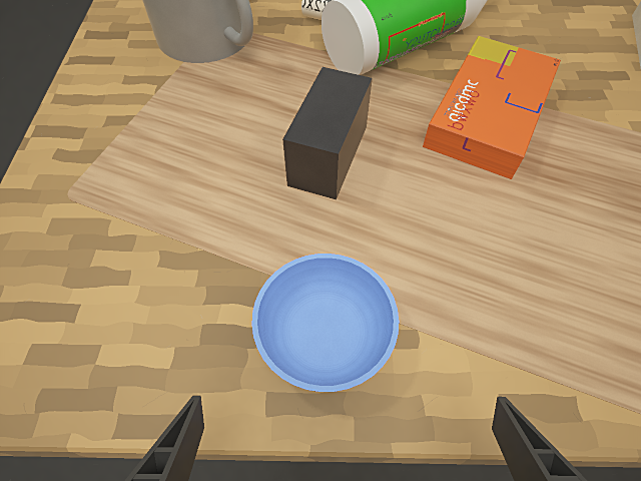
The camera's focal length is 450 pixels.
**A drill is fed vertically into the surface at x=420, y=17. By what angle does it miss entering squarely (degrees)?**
62

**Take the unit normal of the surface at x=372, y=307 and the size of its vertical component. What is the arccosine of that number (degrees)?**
50

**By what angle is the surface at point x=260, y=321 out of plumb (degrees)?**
22

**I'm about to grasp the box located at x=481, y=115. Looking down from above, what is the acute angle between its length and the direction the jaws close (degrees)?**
62

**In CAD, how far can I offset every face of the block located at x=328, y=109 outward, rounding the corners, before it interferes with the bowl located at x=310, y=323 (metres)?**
0.061

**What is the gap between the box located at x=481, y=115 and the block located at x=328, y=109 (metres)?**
0.048

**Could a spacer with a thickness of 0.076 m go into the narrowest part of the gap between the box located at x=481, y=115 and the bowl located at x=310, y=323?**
Yes.

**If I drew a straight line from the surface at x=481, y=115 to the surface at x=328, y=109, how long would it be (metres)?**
0.119

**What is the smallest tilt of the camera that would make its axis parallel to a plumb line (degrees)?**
32

